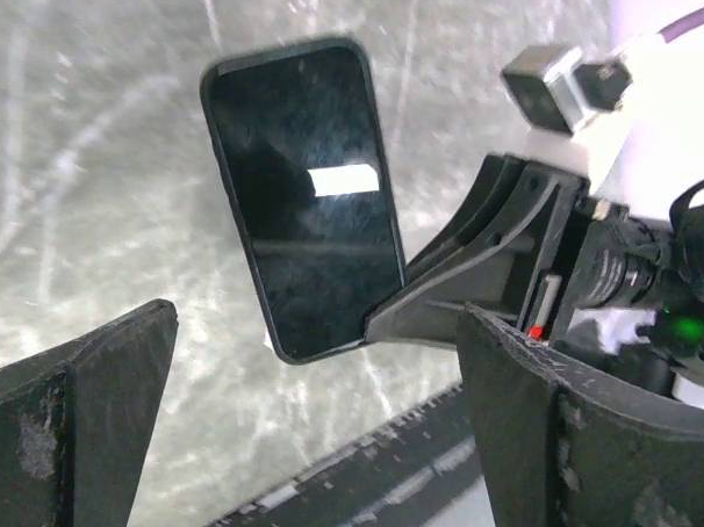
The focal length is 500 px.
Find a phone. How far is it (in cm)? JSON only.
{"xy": [289, 100], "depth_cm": 21.4}
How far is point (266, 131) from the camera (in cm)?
21.3
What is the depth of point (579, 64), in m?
0.24
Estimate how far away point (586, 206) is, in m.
0.24
